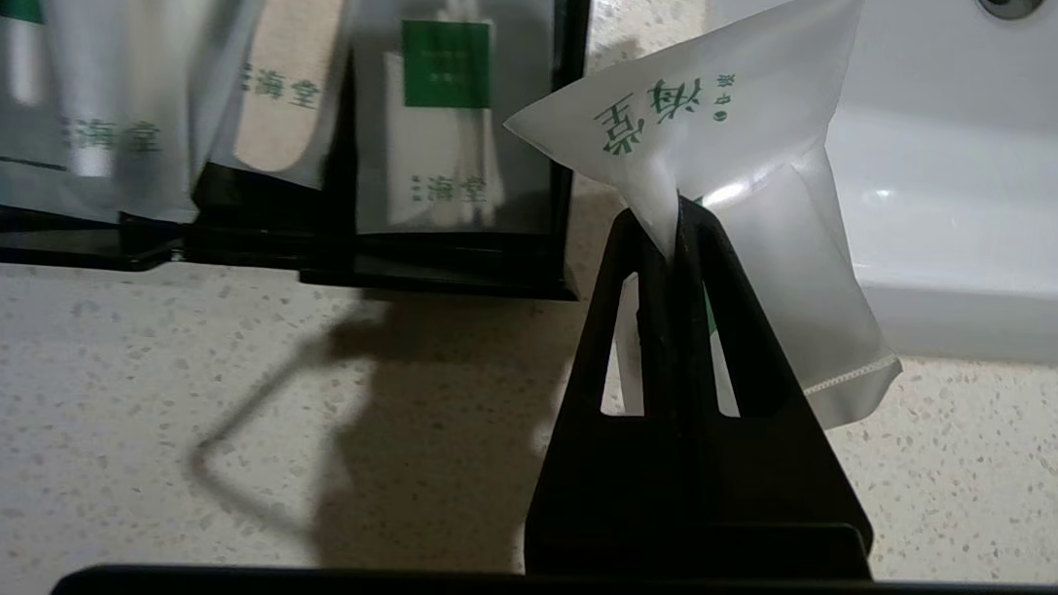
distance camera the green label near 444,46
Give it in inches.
approx. 8.7 inches
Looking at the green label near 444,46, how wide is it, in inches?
approx. 1.2 inches
